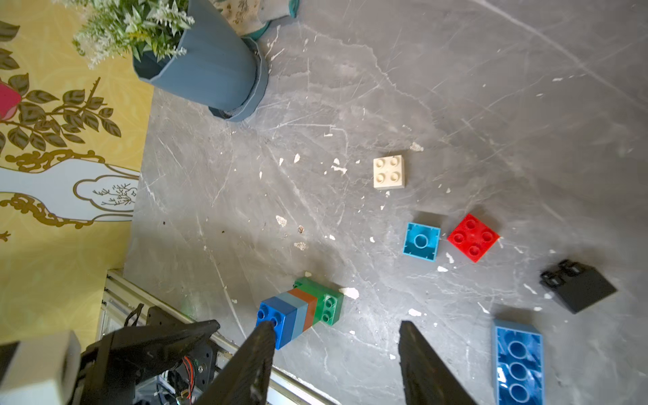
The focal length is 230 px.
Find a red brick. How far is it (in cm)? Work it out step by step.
Pixel: (474, 238)
Opposite edges: (461, 251), (484, 224)
Size in pixels = √((484 − 461)² + (251 − 224)²) = 35 px
Real size ≈ 3.2 cm
Distance = focal length × real size / size in pixels = 230 × 3.2 / 35 = 21.0 cm
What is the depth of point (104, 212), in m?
0.525
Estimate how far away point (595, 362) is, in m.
0.187
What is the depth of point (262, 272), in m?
0.344
